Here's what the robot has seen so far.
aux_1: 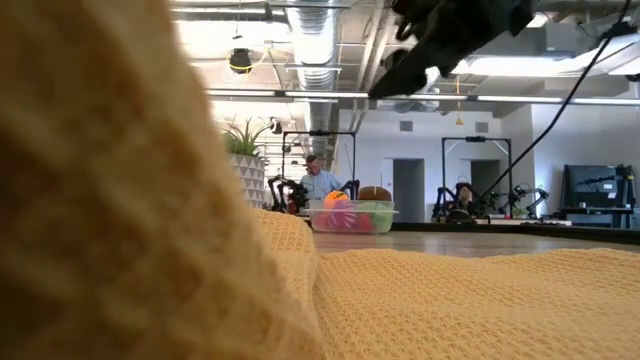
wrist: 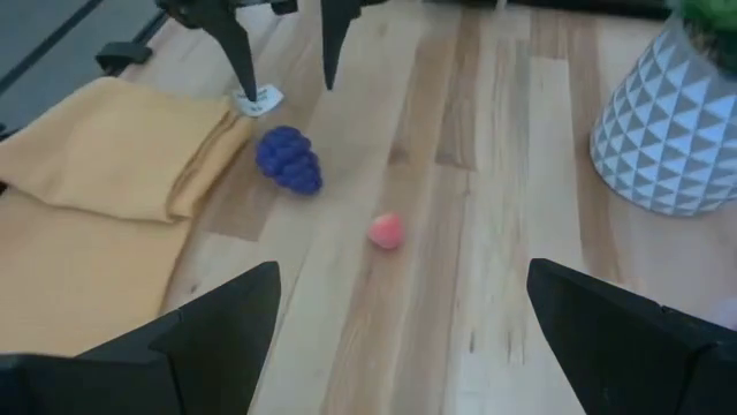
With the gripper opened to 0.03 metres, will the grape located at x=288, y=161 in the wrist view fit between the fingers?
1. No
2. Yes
1

